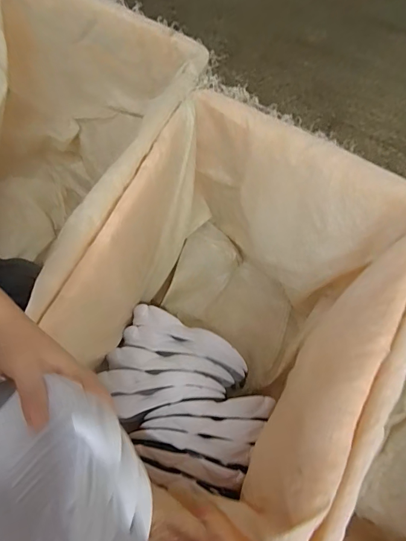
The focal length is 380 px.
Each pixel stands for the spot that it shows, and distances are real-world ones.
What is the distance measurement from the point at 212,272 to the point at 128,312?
0.247 metres

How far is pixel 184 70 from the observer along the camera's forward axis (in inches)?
30.17

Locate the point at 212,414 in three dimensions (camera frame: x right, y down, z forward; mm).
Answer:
(21, 322, 770)

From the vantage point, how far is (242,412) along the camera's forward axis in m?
0.774

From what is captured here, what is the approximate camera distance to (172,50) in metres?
0.805

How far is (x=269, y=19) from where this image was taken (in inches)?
82.28

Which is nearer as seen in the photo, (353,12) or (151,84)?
(151,84)

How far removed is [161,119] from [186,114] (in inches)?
1.69

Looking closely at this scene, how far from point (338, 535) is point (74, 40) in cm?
101.4

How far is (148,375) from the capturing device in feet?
2.595

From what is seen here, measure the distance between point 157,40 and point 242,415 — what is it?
728 mm

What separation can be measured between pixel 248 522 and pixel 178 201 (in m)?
0.578

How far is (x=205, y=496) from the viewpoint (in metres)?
0.595

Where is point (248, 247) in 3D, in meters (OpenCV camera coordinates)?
(0.100, -0.030, 0.915)

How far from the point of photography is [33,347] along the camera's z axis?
311mm

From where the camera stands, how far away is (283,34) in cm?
205.4

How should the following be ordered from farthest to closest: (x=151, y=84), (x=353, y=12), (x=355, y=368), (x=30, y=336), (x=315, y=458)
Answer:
1. (x=353, y=12)
2. (x=151, y=84)
3. (x=355, y=368)
4. (x=315, y=458)
5. (x=30, y=336)

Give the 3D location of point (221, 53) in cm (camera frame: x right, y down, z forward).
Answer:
(6.8, -92.5, 207.2)

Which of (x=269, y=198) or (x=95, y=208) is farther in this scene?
(x=269, y=198)

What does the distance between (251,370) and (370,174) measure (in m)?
0.461

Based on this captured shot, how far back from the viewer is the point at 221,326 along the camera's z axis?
0.988 metres

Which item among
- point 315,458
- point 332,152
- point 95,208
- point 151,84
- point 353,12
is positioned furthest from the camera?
point 353,12

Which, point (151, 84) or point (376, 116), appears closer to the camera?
point (151, 84)
